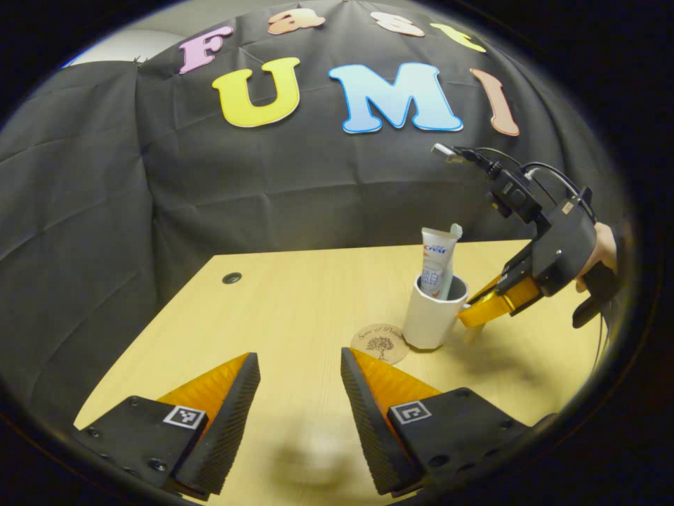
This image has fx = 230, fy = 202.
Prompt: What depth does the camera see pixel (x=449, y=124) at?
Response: Looks like 22 in.

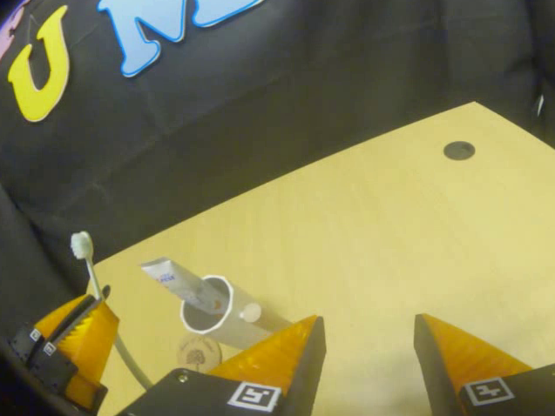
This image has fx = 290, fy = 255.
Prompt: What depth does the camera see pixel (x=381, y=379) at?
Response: Looks like 9 in.

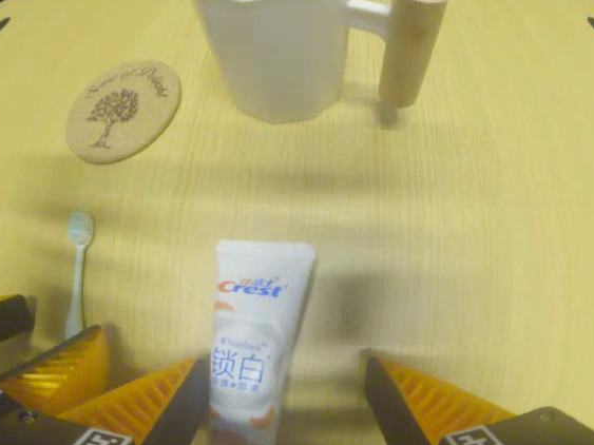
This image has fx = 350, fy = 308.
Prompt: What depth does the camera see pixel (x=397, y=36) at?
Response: Looks like 5 in.

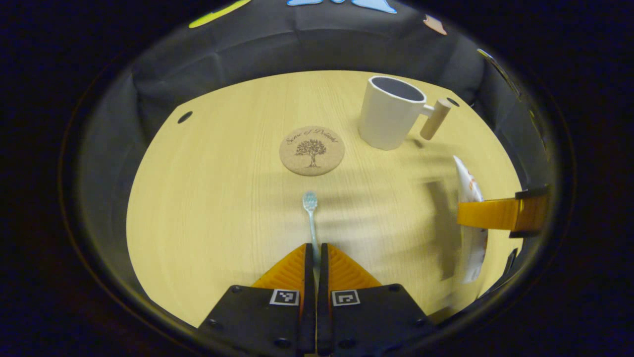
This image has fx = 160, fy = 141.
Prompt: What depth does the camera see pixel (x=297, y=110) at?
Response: Looks like 10 in.

